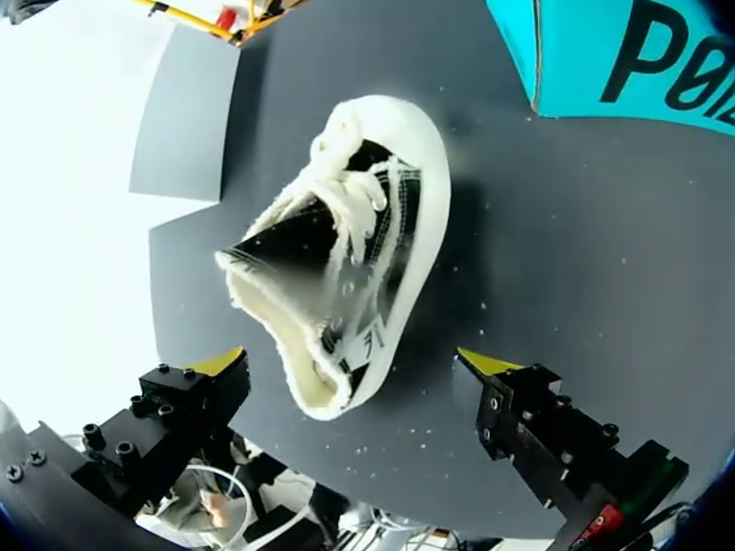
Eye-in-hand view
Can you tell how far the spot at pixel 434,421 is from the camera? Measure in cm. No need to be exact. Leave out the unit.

21

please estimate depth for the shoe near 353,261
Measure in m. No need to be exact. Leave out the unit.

0.15

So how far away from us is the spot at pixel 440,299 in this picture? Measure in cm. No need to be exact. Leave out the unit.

20

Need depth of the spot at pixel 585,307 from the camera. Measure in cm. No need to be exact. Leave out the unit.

15

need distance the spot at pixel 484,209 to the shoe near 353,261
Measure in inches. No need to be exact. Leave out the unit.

4

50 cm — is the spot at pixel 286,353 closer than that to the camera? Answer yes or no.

yes

